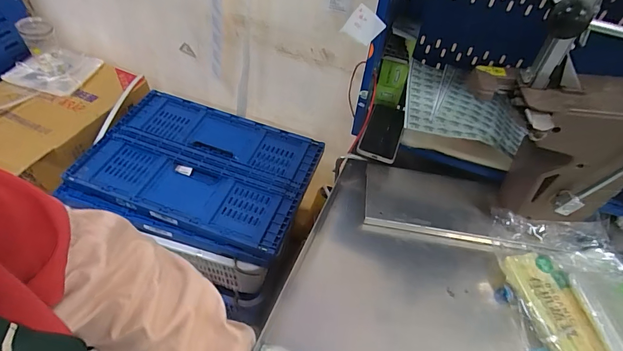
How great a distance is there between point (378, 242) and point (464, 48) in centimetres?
46.5

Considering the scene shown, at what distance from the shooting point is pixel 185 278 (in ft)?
1.254

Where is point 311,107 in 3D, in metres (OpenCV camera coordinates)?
(0.001, -0.202, 1.065)

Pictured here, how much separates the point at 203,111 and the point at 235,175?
0.908 ft

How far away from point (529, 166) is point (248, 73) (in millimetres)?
765

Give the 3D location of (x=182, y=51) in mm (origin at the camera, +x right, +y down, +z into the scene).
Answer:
(-385, -369, 1059)

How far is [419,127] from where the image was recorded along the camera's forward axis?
692 millimetres

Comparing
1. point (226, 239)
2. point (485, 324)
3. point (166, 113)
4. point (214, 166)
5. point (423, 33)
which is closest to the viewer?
point (485, 324)

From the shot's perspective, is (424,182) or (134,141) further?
(134,141)

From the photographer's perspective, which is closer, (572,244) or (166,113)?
(572,244)

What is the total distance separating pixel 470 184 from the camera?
732 millimetres

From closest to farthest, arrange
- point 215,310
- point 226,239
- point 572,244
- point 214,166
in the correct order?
point 215,310 < point 572,244 < point 226,239 < point 214,166

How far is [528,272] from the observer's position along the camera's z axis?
0.599 meters

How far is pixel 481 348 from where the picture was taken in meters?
0.551

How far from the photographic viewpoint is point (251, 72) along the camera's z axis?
1045 millimetres

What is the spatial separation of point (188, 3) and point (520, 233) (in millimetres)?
943

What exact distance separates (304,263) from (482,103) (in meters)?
0.473

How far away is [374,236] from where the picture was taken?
2.203ft

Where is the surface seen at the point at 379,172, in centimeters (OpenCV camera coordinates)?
(14.3, -0.6, 74.7)

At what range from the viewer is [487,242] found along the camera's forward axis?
2.143ft

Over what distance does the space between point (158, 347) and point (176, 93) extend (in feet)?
3.202

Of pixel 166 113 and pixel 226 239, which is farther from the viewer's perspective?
pixel 166 113

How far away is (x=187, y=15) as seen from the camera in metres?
0.965
